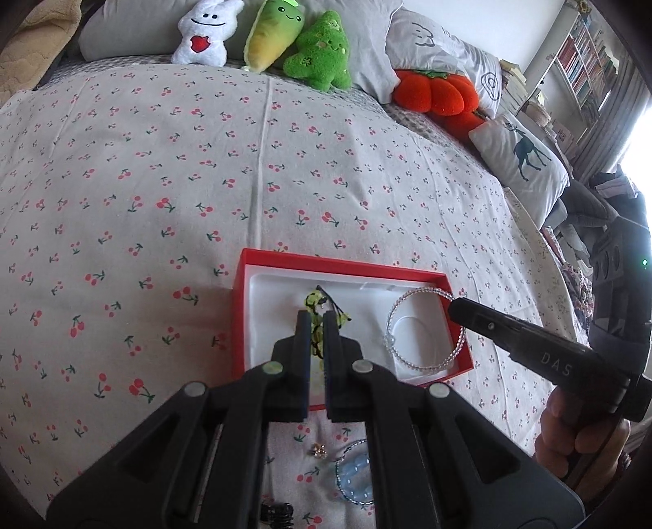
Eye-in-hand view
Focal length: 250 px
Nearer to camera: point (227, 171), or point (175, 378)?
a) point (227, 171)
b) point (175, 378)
b)

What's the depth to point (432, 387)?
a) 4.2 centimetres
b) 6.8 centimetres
b)

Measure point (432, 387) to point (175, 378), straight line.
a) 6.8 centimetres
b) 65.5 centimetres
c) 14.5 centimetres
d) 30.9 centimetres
c)

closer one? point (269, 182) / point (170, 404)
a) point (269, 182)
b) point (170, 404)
b)

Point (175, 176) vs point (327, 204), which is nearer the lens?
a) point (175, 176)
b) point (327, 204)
a)

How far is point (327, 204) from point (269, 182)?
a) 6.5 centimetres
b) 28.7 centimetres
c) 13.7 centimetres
a)

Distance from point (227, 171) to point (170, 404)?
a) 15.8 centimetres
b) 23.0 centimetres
b)

